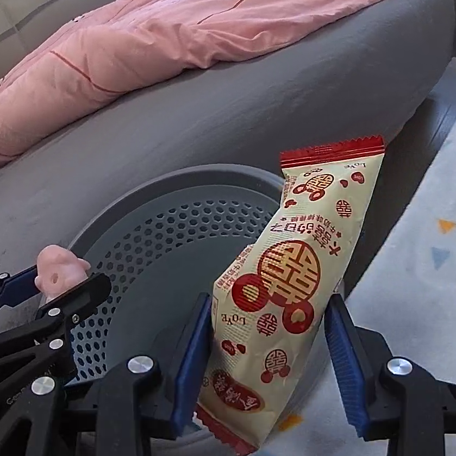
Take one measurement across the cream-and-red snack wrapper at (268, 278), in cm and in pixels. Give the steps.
True size ≈ 3.4 cm
Edge pixels: (232, 263), (326, 303)
Size in the image = √((326 - 232)² + (303 - 263)²) = 102 px
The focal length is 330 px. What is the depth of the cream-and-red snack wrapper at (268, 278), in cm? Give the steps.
Distance from the camera = focal length × true size / size in the image = 330 × 3.4 / 102 = 11.0 cm
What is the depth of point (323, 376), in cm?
18.0
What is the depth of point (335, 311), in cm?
10.5
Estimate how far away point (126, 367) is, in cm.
7.3
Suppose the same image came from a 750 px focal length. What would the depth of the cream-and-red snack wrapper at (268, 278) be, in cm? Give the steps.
Distance from the camera = focal length × true size / size in the image = 750 × 3.4 / 102 = 25.0 cm
